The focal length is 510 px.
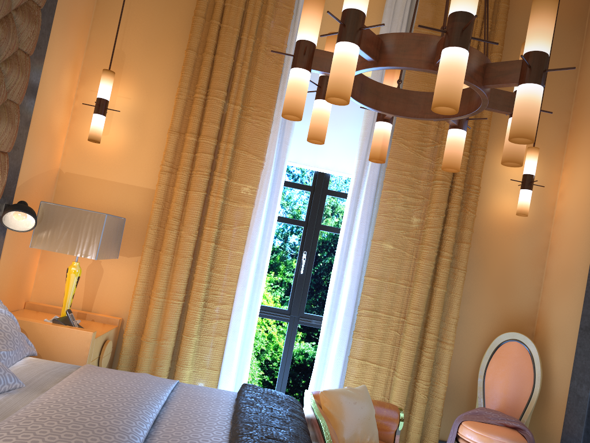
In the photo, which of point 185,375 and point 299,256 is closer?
point 185,375

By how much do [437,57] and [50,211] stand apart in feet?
8.25

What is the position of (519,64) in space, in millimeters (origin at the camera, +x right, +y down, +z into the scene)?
(820, -612, 1862)

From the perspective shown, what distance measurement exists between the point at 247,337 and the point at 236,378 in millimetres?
318

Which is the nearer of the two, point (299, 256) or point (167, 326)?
point (167, 326)

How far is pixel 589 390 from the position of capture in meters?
3.30

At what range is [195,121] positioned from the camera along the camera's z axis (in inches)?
148

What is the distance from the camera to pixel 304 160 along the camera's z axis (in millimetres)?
4246

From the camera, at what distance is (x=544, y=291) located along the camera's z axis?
13.4 ft

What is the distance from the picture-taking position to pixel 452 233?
152 inches

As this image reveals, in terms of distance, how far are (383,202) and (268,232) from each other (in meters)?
0.91

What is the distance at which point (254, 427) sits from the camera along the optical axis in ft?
7.45

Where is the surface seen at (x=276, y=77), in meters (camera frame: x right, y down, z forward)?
(-0.14, -1.18, 3.88)

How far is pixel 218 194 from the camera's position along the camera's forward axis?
3.76 metres

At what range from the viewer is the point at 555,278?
397 centimetres

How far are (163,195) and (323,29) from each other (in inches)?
72.1

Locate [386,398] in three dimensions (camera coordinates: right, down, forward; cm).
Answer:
(70, 125, 386)

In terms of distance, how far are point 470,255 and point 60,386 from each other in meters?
3.08

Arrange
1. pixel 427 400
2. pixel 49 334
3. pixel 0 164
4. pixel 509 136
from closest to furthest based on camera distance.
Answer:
pixel 509 136 → pixel 0 164 → pixel 49 334 → pixel 427 400

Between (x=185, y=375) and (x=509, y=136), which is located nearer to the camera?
(x=509, y=136)

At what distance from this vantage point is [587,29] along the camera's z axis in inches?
166

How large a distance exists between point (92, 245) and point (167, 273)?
0.65 m

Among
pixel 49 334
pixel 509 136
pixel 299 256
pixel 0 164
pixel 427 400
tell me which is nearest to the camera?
pixel 509 136
